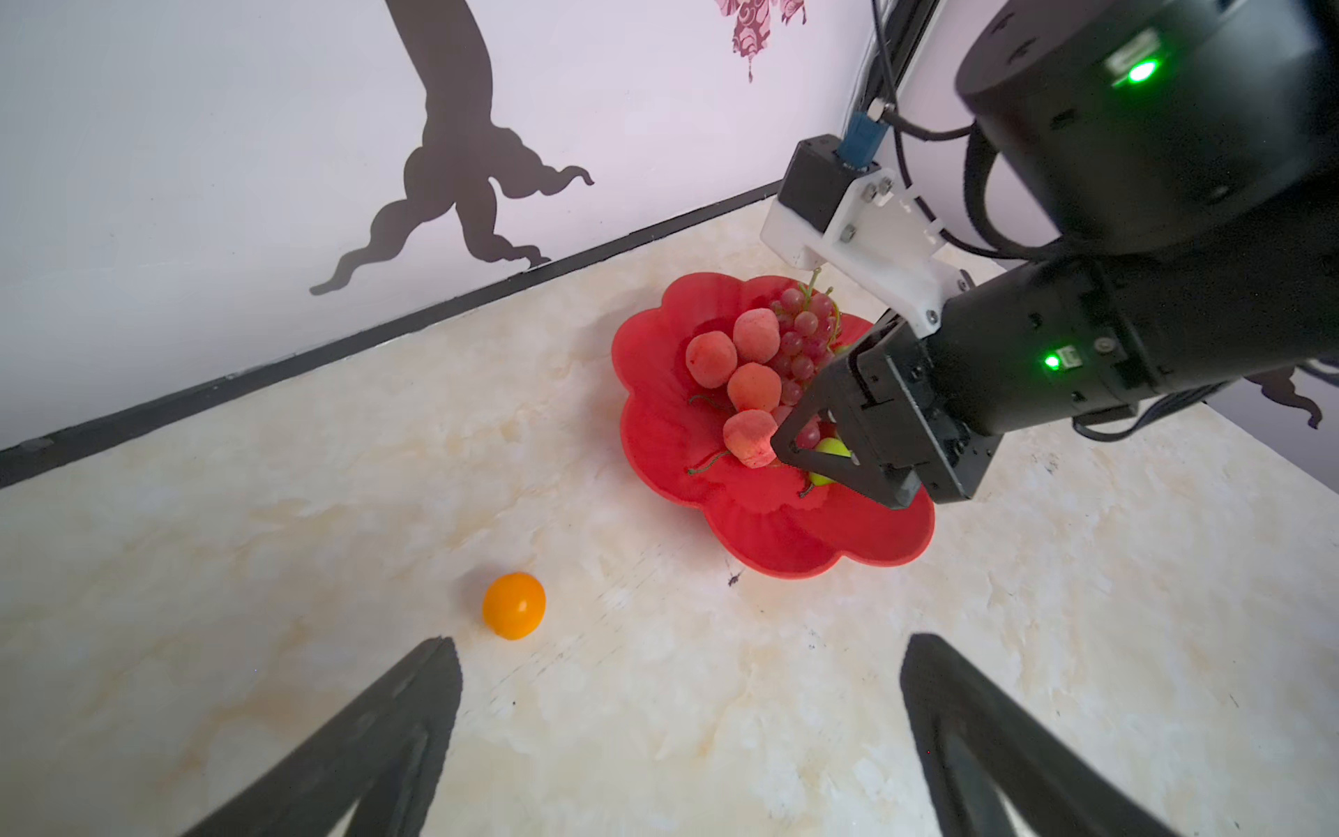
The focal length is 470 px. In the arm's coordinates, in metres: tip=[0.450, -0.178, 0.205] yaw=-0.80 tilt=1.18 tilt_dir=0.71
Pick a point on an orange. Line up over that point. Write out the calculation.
Orange: at (513, 600)
Going straight down, the gripper lands at: (613, 763)
Offset right in the picture ~ -0.060 m
Offset up in the picture ~ 0.063 m
Picture right, in the arm's axes = (cos(yaw), sin(yaw)) = (cos(-0.80), sin(-0.80)) = (0.697, -0.717)
Picture up, in the arm's axes = (-sin(yaw), cos(yaw)) = (0.717, 0.697)
Move = offset right * picture right + offset up * picture up = -0.060 * (0.697, -0.717) + 0.063 * (0.717, 0.697) = (0.003, 0.087) m
Target = tip + move = (0.450, -0.178) + (0.003, 0.087) = (0.453, -0.091) m
Length of the move = sqrt(0.003**2 + 0.087**2) = 0.087 m
Already lined up (within 0.02 m)? 0.087 >= 0.02, so no
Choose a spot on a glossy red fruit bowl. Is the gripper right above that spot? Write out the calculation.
Glossy red fruit bowl: at (788, 536)
Going straight down, the gripper lands at: (613, 763)
Offset right in the picture ~ 0.104 m
Offset up in the picture ~ 0.113 m
Picture right, in the arm's axes = (cos(yaw), sin(yaw)) = (cos(-0.80), sin(-0.80)) = (0.697, -0.717)
Picture up, in the arm's axes = (-sin(yaw), cos(yaw)) = (0.717, 0.697)
Move = offset right * picture right + offset up * picture up = 0.104 * (0.697, -0.717) + 0.113 * (0.717, 0.697) = (0.154, 0.004) m
Target = tip + move = (0.450, -0.178) + (0.154, 0.004) = (0.604, -0.174) m
Length of the move = sqrt(0.154**2 + 0.004**2) = 0.154 m
Lined up (within 0.02 m)? 0.154 >= 0.02, so no
